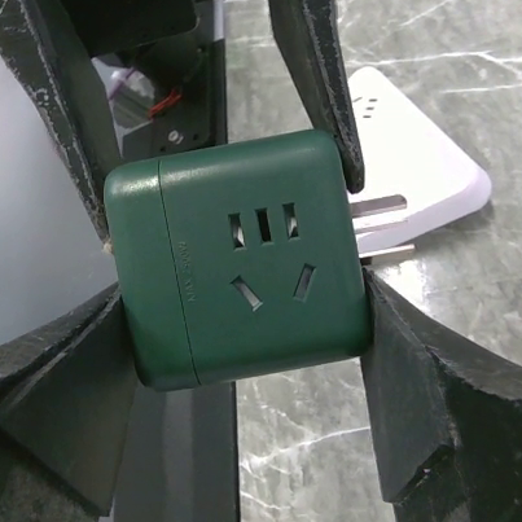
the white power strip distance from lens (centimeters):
31
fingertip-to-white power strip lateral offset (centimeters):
right by 10
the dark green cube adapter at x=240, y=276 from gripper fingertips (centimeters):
3
